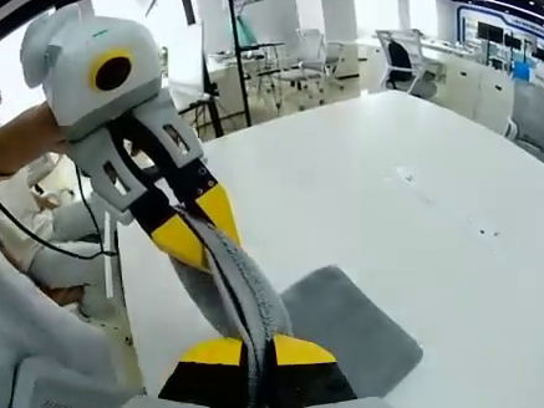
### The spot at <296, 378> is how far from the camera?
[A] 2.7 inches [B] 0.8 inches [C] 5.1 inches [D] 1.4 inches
A

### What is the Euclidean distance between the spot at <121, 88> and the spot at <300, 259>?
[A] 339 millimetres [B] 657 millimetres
A

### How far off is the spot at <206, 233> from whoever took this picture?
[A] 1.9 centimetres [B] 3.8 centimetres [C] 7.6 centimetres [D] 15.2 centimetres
D

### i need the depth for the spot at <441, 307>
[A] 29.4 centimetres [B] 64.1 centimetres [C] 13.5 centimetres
A

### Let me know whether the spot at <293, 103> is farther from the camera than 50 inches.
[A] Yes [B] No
A

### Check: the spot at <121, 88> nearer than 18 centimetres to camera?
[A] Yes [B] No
A

